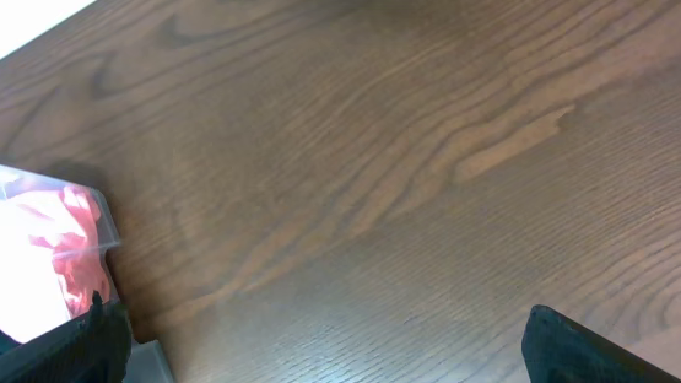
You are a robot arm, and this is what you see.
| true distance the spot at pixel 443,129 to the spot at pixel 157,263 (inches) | 11.9 |
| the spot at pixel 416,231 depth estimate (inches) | 14.1 |
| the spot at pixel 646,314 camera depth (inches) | 13.1 |
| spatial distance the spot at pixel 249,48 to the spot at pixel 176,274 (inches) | 9.2 |
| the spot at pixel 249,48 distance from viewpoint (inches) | 15.4 |
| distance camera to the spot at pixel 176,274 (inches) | 15.1 |
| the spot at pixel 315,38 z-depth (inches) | 15.1 |
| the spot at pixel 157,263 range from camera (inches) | 15.2 |
